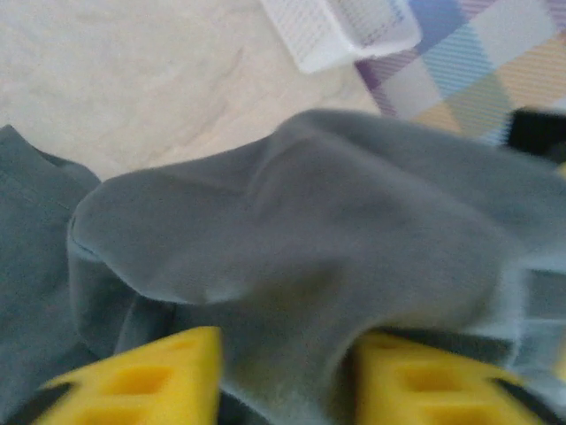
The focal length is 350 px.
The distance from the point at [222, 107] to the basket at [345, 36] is 17.3 centimetres.
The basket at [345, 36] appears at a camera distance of 42.0 centimetres.
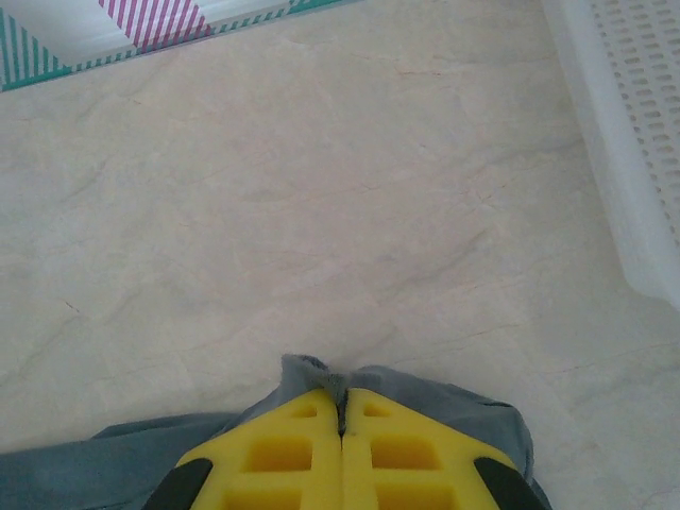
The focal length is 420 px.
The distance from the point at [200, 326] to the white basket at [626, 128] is 29.9 centimetres.
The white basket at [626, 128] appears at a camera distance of 19.4 centimetres.
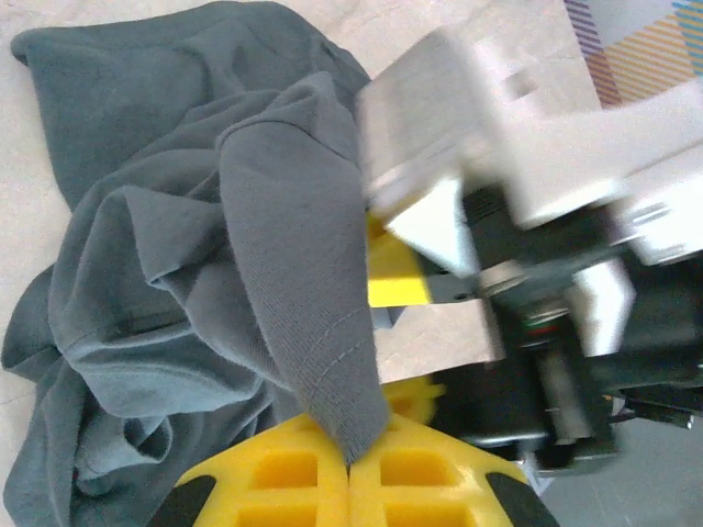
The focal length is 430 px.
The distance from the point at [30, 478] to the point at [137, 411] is 7.1 centimetres.
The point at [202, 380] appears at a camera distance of 24.0 centimetres.
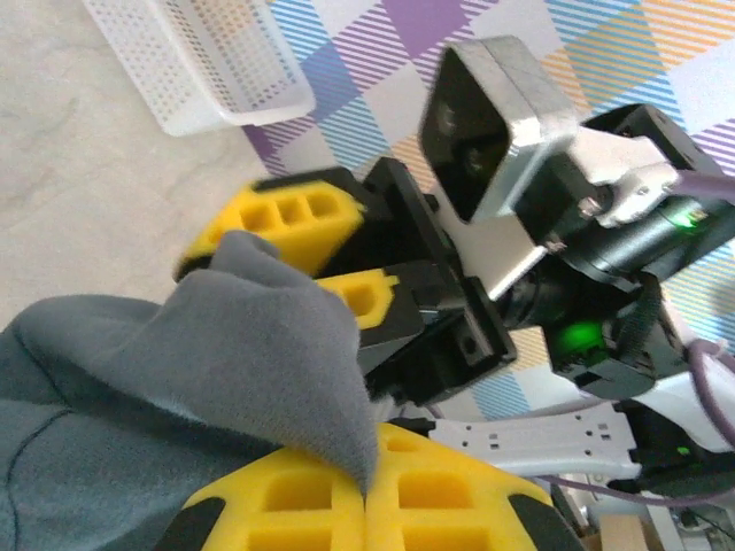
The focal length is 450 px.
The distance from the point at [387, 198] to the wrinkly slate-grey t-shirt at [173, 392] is 11.3 centimetres.
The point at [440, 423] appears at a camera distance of 48.5 centimetres.
